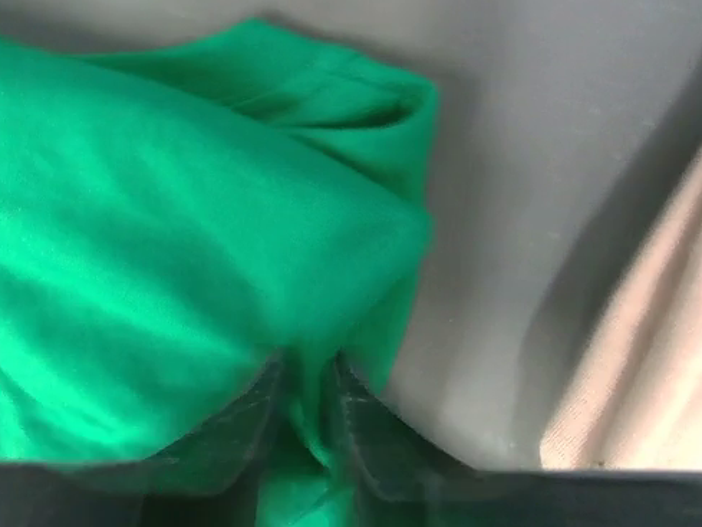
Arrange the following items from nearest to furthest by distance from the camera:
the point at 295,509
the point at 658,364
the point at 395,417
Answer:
the point at 395,417
the point at 658,364
the point at 295,509

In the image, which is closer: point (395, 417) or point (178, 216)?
point (395, 417)

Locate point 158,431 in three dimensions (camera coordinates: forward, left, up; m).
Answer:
(0.157, 0.055, -0.048)

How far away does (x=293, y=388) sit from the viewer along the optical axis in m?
0.139

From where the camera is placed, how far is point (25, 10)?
16.0cm

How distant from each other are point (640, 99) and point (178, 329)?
125mm

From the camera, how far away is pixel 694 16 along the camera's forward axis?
12.1 cm

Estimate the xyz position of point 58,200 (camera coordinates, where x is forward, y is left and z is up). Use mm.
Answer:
(146, 78, 17)

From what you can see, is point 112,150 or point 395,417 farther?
point 112,150

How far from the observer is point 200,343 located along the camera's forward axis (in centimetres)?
14.8

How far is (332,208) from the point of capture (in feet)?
0.430

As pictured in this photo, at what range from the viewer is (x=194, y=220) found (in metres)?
0.140

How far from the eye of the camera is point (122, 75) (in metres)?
0.143

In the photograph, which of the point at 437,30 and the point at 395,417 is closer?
the point at 395,417

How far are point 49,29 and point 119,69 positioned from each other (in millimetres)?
30

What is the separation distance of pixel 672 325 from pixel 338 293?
2.87 inches

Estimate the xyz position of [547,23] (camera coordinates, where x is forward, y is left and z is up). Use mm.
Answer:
(128, -44, 53)

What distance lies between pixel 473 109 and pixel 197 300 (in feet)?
0.277

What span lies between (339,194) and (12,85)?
0.295ft

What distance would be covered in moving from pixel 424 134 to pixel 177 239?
6.7 centimetres

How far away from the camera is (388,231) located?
0.437 ft

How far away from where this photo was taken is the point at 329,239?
0.436ft

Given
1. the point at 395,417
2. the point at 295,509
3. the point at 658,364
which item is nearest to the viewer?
the point at 395,417
